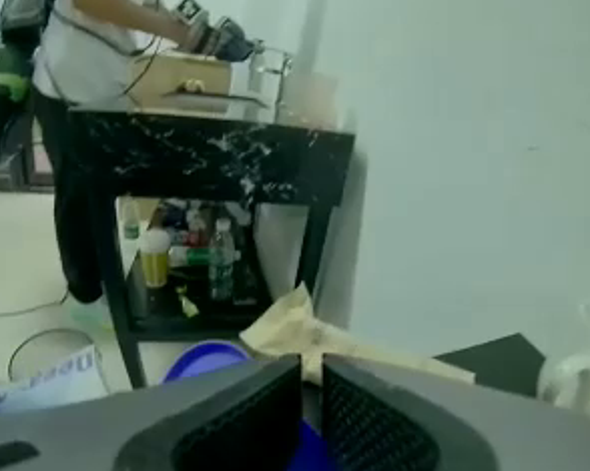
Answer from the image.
I need to know which of the point at <201, 151> and the point at <201, 311> is farther from the camera.
Options: the point at <201, 311> | the point at <201, 151>
the point at <201, 311>
Can you measure the point at <61, 345> to the point at <263, 181>?
Options: 41.5 in | 76.6 in
41.5 in
What distance separates the point at <241, 323> from the point at <283, 61>?
Options: 30.1 in | 15.2 in
30.1 in
Could you estimate how far the point at <127, 301> is from the camera?
Options: 82.7 in | 44.3 in | 12.7 in | 23.7 in
23.7 in
